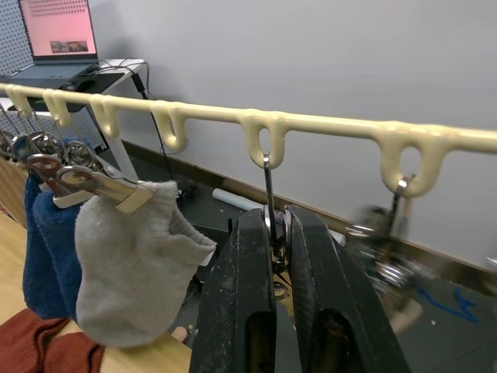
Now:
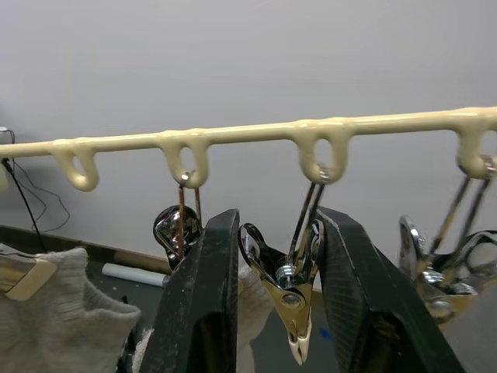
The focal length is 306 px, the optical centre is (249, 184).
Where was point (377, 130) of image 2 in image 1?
moved
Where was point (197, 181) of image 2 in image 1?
moved
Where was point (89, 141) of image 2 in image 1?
moved
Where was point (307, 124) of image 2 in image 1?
moved
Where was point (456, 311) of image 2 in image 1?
moved
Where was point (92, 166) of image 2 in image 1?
moved
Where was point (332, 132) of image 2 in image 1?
moved
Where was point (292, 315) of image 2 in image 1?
moved
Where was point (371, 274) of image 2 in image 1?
on the gripper
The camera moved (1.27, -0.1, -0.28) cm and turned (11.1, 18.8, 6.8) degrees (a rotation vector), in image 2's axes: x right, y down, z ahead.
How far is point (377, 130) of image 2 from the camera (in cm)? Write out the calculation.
Match in image 1: it moved, so can't triangulate
Depth by eye: about 8.9 cm
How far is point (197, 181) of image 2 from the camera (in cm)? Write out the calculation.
Match in image 1: it moved, so can't triangulate
Depth by eye: about 10.6 cm
